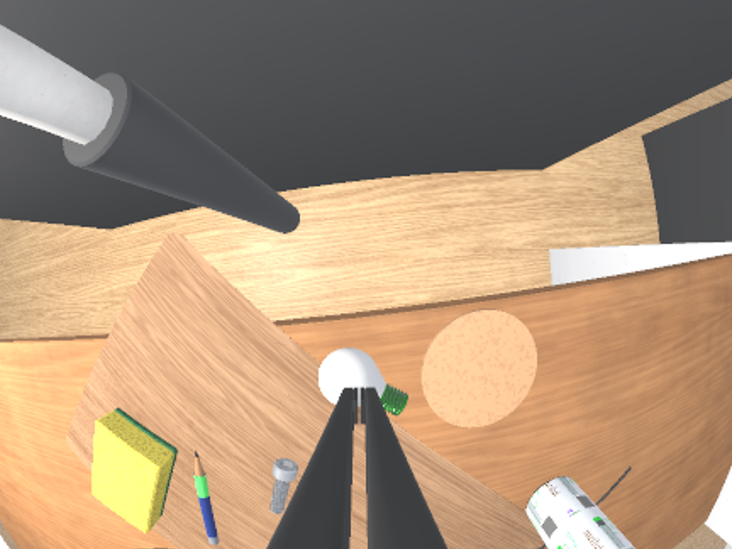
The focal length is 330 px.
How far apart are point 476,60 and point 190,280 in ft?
1.326

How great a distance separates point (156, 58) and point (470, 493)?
50.8 cm

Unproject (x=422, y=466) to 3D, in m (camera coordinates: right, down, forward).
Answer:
(0.045, 0.147, 0.218)

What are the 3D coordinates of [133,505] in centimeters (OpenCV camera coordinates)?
(-20.6, 20.5, 18.4)

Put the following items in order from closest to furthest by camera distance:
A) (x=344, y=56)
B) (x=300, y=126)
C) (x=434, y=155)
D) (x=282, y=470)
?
1. (x=282, y=470)
2. (x=344, y=56)
3. (x=300, y=126)
4. (x=434, y=155)

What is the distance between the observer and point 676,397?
22.1cm

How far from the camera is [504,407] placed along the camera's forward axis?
0.213m

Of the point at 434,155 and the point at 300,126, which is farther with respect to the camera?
the point at 434,155

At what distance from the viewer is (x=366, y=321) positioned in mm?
213

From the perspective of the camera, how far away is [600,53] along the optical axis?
278 mm

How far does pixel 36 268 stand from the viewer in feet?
3.071

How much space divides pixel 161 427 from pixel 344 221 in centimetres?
79.2

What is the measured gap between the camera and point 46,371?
0.213m

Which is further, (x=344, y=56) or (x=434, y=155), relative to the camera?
(x=434, y=155)

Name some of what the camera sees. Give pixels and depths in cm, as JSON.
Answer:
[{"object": "sponge", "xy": [131, 468], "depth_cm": 18.2}, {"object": "bulb", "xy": [358, 375], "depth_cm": 17.9}, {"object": "coaster", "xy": [478, 368], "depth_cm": 21.2}, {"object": "bolt", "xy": [282, 483], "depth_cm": 20.3}, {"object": "can", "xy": [585, 531], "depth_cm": 14.6}, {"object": "pen", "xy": [205, 502], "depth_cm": 20.9}]

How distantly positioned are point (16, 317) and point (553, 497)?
2054mm

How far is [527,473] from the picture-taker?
0.220 meters

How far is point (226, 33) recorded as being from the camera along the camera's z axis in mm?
235
